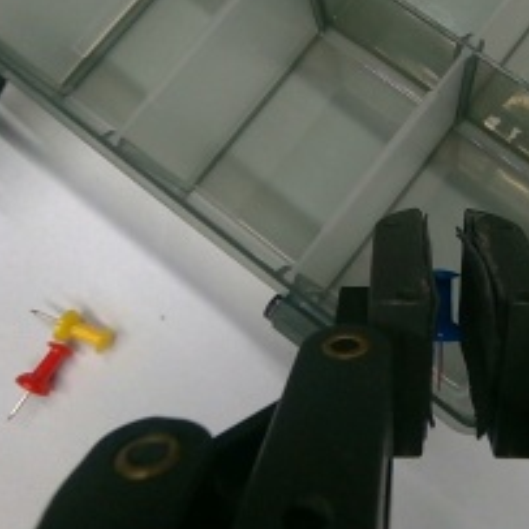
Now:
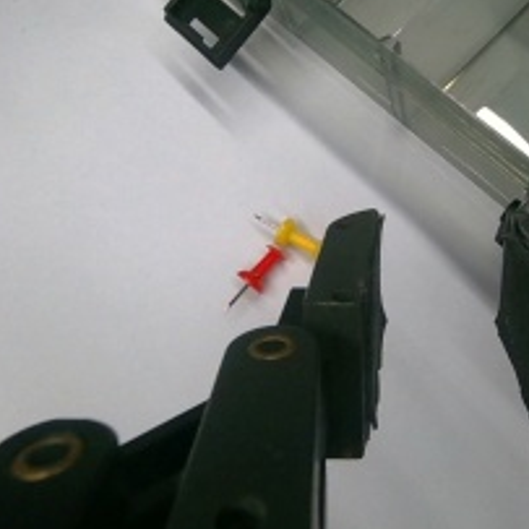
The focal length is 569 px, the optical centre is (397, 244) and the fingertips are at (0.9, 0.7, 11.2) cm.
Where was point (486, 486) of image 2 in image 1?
out of view
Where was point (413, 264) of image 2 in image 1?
[210, 346]
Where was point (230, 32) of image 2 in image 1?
out of view
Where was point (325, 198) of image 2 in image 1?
[111, 281]
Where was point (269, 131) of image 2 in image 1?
[44, 207]
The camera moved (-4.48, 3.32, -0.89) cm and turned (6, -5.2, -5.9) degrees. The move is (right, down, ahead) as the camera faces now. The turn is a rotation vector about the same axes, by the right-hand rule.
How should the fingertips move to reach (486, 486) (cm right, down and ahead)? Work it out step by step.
In image 1: out of view, so can't triangulate
Depth by eye ≈ 14.7 cm
Right of the camera = (x - centre x) * depth / focal length = (486 - 397) * 14.7 / 569 = 2.3 cm
Down from the camera = (y - centre y) * depth / focal length = (486 - 244) * 14.7 / 569 = 6.3 cm
Offset = (right, down, depth) - fingertips = (2.3, 6.3, 14.7) - (0.9, 0.7, 11.2) = (1.4, 5.6, 3.5) cm
Between the fingers? no
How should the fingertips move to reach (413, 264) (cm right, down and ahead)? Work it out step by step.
In image 1: (210, 346)
Lens distortion: small
With the camera's turn undone = (210, 346) rotated by (-6, 5.2, 5.9) degrees = (250, 388)
Shift in x = 250 - 413 = -163 px
Pixels from centre = 250 - 397 = -147 px
Depth = (focal length * move right - pixels from centre * move ahead) / shift = (569 * (-4.48) - (-147) * (-0.89)) / (-163) = (-2549.12 - 130.83) / (-163) = -2679.95 / (-163) = 16.4 cm
Right of the camera = (x - centre x) * depth / focal length = (413 - 397) * 16.4 / 569 = 0.5 cm
Down from the camera = (y - centre y) * depth / focal length = (264 - 244) * 16.4 / 569 = 0.6 cm
Offset = (right, down, depth) - fingertips = (0.5, 0.6, 16.4) - (0.9, 0.7, 11.2) = (-0.4, -0.1, 5.2) cm
Between the fingers? no
